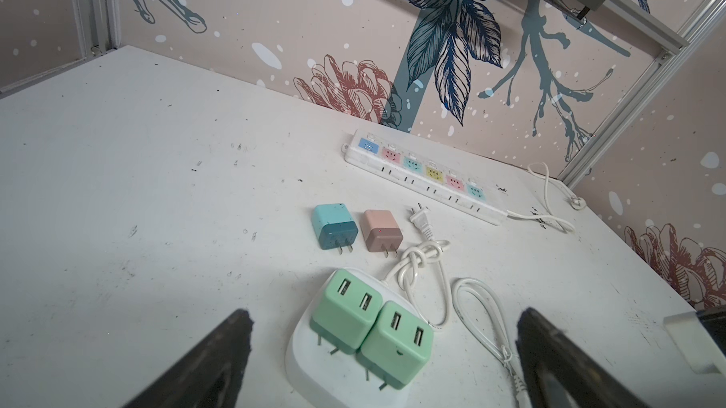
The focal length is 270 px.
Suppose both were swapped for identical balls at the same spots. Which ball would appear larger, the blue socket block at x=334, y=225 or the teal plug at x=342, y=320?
the teal plug
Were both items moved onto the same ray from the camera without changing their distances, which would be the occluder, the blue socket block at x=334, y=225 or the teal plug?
the teal plug
